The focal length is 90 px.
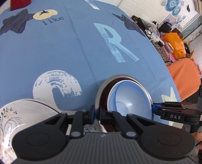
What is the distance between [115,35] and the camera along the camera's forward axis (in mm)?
343

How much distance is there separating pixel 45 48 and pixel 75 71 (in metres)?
0.105

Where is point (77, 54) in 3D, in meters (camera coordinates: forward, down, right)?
(0.229, -0.076, -0.069)

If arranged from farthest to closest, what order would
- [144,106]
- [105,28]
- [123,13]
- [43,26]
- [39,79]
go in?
1. [123,13]
2. [105,28]
3. [43,26]
4. [144,106]
5. [39,79]

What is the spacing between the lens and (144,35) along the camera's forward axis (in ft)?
1.637

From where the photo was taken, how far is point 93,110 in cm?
12.0

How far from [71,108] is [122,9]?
920mm

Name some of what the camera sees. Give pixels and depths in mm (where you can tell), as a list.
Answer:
- translucent blue bowl (127, 99): 196 mm
- steel bowl (101, 91)

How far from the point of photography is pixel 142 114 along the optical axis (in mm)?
186

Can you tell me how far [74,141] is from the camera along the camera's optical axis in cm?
5.0

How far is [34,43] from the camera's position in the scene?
0.607ft

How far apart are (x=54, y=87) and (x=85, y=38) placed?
0.177 metres

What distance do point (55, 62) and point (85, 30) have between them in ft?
0.559

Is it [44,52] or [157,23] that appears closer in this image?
[44,52]

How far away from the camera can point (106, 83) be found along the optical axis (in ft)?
0.542

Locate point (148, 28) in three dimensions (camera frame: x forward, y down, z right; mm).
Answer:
(784, -576, 461)

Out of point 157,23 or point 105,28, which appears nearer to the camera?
point 105,28

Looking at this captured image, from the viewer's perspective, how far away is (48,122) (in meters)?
0.072
